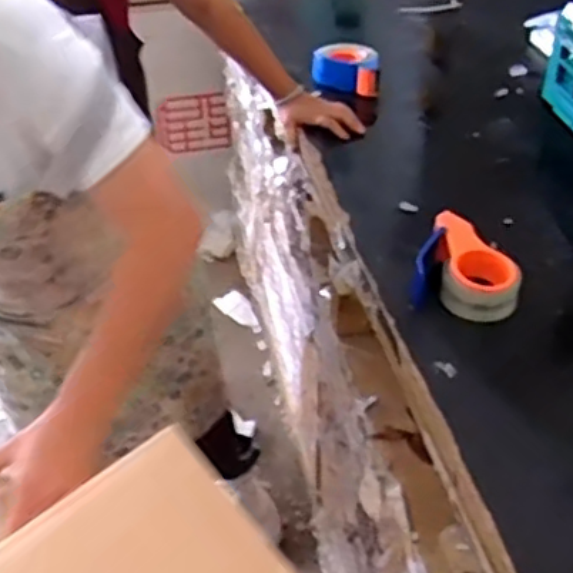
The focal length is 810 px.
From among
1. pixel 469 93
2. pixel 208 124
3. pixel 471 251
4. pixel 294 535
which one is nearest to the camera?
pixel 471 251

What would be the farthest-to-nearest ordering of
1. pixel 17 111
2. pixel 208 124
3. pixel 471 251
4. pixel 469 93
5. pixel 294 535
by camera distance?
1. pixel 208 124
2. pixel 294 535
3. pixel 469 93
4. pixel 471 251
5. pixel 17 111

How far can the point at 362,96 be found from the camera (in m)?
1.486

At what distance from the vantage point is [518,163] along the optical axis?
125.3cm

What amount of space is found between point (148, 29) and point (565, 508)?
167.7cm

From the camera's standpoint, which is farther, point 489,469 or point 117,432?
point 117,432

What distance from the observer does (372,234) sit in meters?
1.219

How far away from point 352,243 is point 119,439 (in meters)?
0.530

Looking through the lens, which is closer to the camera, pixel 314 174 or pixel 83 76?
pixel 83 76

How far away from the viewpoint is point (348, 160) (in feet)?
4.560

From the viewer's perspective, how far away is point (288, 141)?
4.720 feet

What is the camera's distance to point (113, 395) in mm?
882

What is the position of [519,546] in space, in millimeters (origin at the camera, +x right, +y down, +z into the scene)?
(219, 243, 786)

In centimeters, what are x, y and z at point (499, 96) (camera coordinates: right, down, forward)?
(40.2, -36.0, 152.2)

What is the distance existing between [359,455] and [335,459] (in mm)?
183

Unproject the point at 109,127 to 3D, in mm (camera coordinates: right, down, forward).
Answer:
(-183, -164, 822)

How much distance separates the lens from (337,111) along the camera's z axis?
1387 mm

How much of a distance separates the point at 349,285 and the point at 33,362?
0.483 metres

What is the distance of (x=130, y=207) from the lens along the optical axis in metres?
0.883

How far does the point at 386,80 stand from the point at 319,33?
21.6 cm

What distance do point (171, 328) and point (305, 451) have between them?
2.049ft

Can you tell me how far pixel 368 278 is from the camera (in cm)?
109.3

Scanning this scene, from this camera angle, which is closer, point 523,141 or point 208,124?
point 523,141
